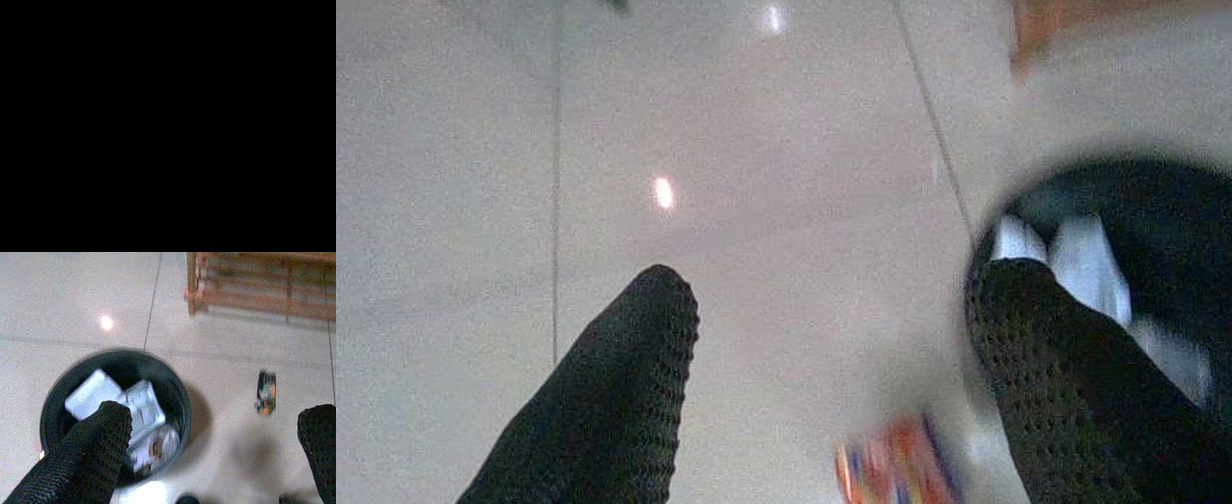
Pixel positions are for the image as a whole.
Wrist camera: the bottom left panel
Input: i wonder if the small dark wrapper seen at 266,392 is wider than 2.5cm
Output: Yes
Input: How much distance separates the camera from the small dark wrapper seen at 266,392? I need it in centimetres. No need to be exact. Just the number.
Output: 66
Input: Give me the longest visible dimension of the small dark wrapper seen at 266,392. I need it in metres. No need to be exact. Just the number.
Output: 0.12
